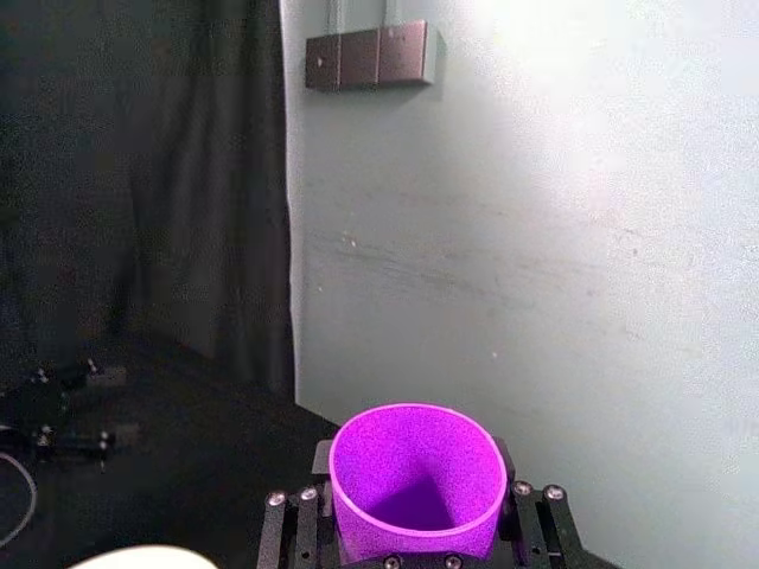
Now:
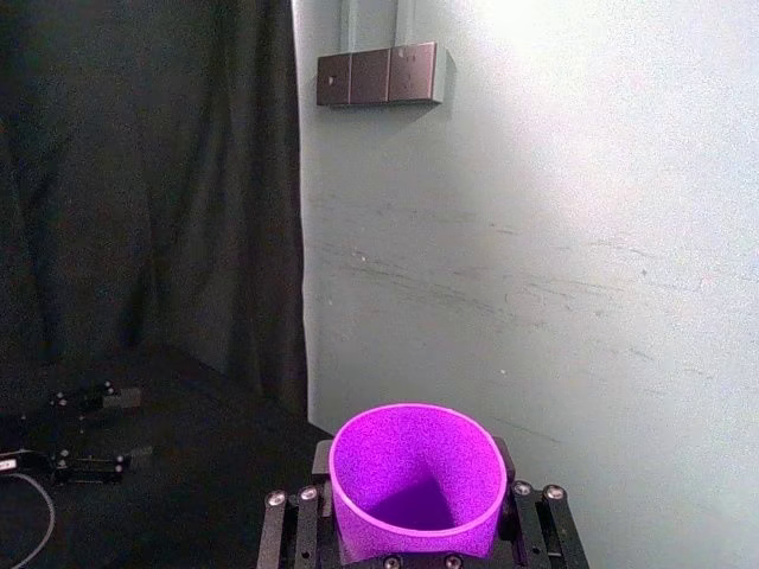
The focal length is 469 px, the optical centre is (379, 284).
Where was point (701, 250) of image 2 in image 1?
[692, 229]
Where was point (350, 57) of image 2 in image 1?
[339, 38]
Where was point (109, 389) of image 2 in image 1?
[93, 367]
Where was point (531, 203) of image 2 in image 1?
[523, 184]
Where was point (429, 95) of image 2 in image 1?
[420, 75]
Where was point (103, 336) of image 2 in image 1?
[85, 322]
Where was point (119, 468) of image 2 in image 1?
[103, 445]
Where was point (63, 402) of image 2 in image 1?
[44, 379]
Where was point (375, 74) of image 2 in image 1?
[365, 54]
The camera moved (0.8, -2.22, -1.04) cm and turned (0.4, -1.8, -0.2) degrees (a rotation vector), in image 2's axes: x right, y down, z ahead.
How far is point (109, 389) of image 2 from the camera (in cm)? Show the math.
Match in image 1: (93, 367)
Lens distortion: small
With the camera's turn undone = (93, 367) rotated by (-0.4, 1.8, 0.2) degrees = (112, 368)
Shift in y = 368 − 389 = -21 px
Pixels from centre = 368 − 284 = 84 px
Depth = (focal length × move down − pixels from centre × move ahead) ÷ shift = (469 × (-2.22) − 84 × (-1.04)) ÷ (-21) = (-1041.18 − (-87.36)) ÷ (-21) = -953.82 ÷ (-21) = 45.4 cm
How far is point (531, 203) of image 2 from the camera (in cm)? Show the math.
Match in image 1: (523, 184)
Lens distortion: small
With the camera's turn undone = (523, 184) rotated by (-0.4, 1.8, 0.2) degrees = (539, 187)
Shift in y = 187 − 203 = -16 px
Pixels from centre = 187 − 284 = -97 px
Depth = (focal length × move down − pixels from centre × move ahead) ÷ shift = (469 × (-2.22) − (-97) × (-1.04)) ÷ (-16) = (-1041.18 − 100.88) ÷ (-16) = -1142.06 ÷ (-16) = 71.4 cm
